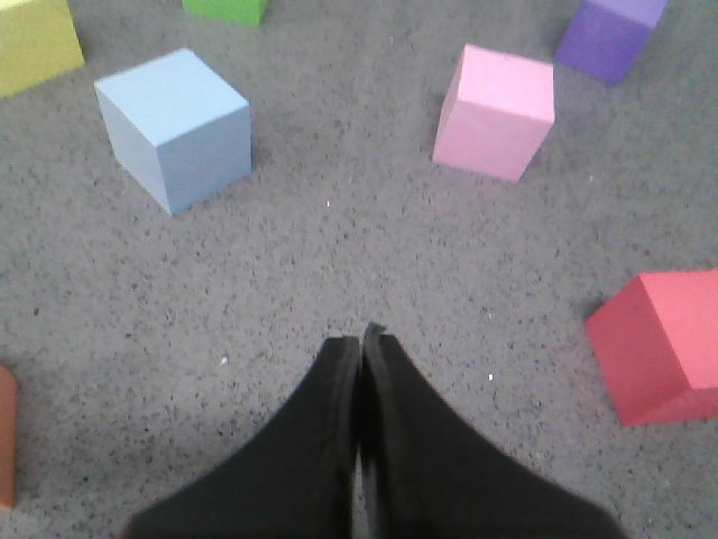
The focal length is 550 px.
Input: Please estimate how far point (x=386, y=106) lies from point (x=496, y=155). I need it in cm. Leave out the unit.
Output: 9.4
Input: What is the distance between point (x=350, y=455) and point (x=519, y=292), measured point to point (cm)? Leave out the unit.
Output: 26.9
Input: How far does the camera sit from point (x=519, y=292) (cm)? Leave out the unit.
Output: 33.5
Input: Give the depth of point (x=386, y=106) relative to the camera. I need it in cm. Leave out the unit.
Output: 41.3
Input: Out of point (x=290, y=455) and point (x=275, y=263), which one is the farther away?
Output: point (x=275, y=263)
